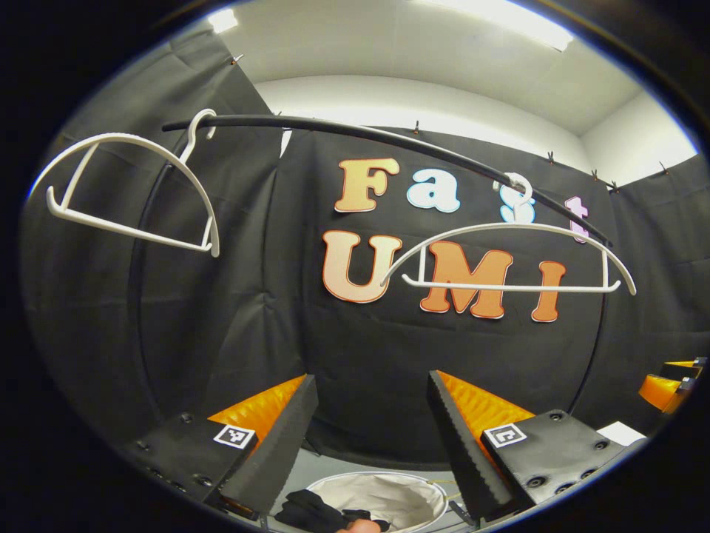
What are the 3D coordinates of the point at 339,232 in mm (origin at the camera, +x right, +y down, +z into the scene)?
(-68, -168, 1033)

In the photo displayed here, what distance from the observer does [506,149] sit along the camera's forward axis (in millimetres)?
918

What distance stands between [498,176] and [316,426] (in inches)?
55.61

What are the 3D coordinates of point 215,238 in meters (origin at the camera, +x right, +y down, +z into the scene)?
(-0.226, -0.051, 0.333)

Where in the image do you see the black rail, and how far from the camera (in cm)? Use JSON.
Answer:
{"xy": [373, 137], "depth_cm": 23.8}

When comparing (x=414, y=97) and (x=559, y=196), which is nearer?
(x=559, y=196)

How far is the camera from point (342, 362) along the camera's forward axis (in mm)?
1016

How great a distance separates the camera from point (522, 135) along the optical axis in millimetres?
957

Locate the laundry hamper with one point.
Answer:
(410,492)

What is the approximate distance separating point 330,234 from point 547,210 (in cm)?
105.4

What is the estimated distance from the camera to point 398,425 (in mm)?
939

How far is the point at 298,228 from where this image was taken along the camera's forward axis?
107.4 centimetres

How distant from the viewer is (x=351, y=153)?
3.423ft

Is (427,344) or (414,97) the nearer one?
(427,344)

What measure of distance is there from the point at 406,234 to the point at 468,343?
0.611 m

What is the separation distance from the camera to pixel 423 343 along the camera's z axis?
0.937 meters

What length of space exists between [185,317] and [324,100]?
5.131ft

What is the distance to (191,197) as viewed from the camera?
61.4 cm
